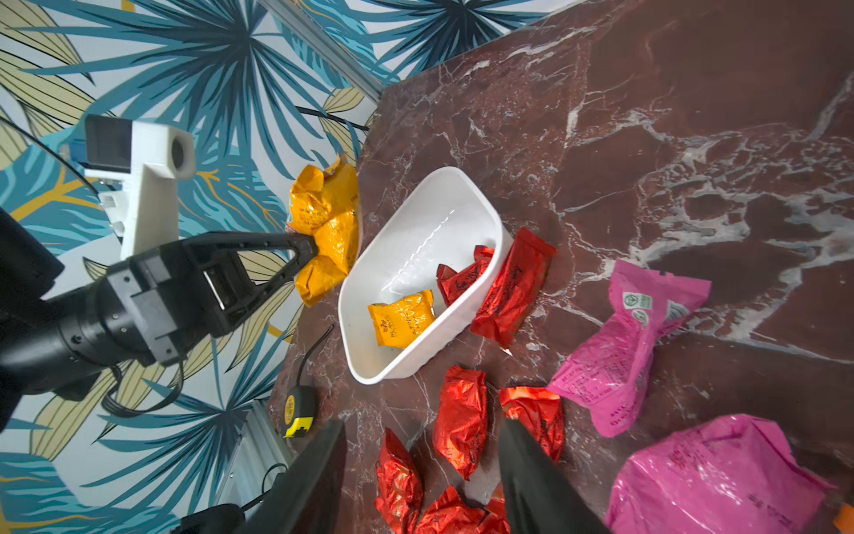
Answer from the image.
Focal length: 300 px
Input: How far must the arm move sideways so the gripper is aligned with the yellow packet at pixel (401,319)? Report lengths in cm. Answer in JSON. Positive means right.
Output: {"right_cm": -2.4}
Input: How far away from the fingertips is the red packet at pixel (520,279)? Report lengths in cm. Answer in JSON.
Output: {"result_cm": 22.3}
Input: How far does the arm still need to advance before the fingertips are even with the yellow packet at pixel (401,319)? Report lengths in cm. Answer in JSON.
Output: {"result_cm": 23.5}
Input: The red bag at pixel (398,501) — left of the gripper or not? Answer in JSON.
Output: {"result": true}
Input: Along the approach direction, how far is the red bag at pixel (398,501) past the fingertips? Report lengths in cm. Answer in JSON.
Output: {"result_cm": 11.5}
